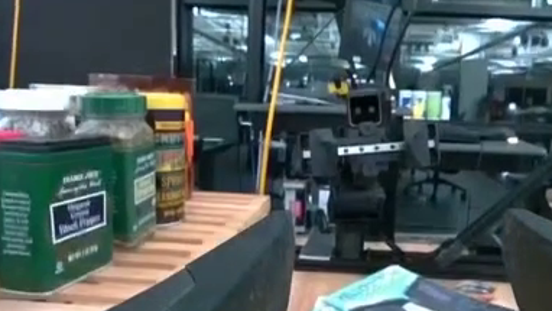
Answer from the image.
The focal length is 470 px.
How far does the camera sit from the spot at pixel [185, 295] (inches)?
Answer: 2.7
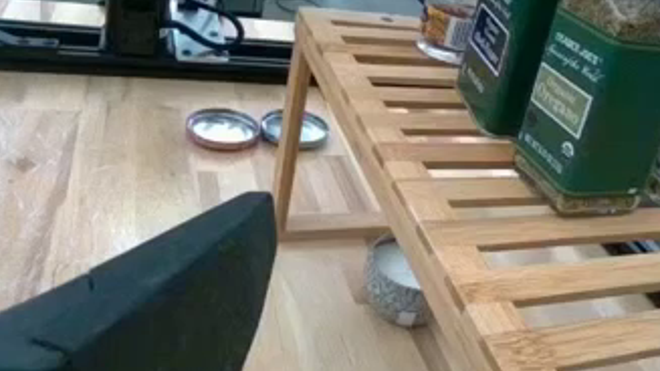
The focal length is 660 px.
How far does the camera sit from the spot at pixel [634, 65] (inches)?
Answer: 8.4
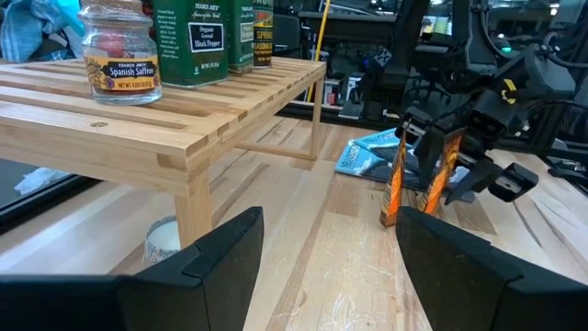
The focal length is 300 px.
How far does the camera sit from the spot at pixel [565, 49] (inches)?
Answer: 23.2
